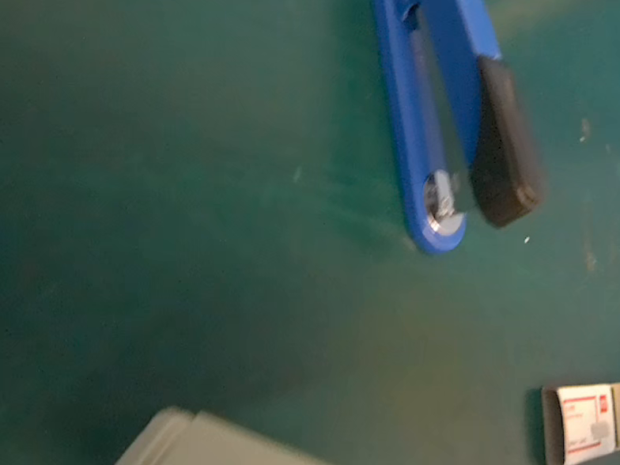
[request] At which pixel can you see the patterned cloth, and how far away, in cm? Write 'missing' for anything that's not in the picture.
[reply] missing
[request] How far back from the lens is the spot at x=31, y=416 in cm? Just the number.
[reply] 15.2
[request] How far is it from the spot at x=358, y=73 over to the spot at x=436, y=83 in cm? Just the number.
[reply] 5.2
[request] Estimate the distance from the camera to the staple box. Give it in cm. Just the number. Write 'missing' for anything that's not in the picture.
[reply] 28.7
